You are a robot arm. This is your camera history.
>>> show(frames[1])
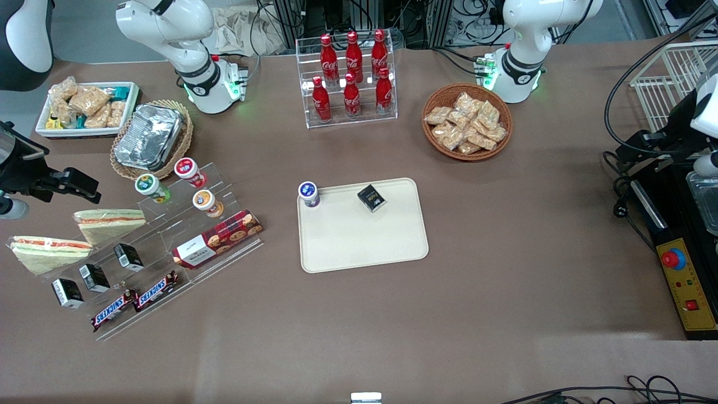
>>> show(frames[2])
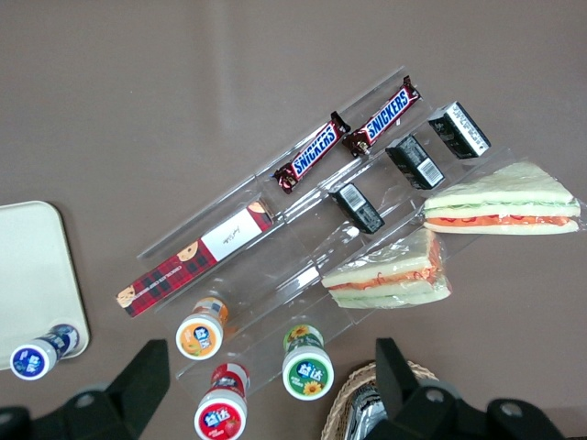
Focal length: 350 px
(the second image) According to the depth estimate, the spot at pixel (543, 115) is 586 mm from the camera.
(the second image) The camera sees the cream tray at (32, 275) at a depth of 580 mm.
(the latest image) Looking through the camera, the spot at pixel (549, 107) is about 585 mm away.
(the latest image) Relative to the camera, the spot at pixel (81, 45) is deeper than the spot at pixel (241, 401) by 160 mm.
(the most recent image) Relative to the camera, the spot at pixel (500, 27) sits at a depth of 569 mm.
